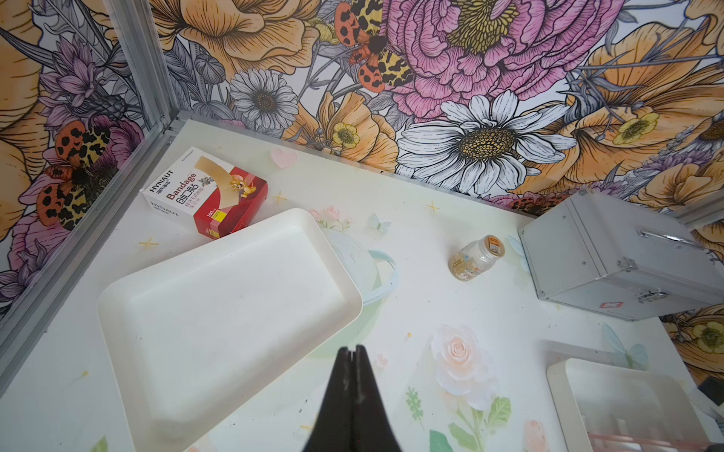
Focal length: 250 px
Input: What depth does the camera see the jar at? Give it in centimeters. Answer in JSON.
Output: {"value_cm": 44}
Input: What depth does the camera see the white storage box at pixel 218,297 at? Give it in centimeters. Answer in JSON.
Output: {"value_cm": 35}
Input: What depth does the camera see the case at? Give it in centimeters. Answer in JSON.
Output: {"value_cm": 42}
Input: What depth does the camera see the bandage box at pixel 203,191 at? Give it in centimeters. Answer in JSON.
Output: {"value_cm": 38}
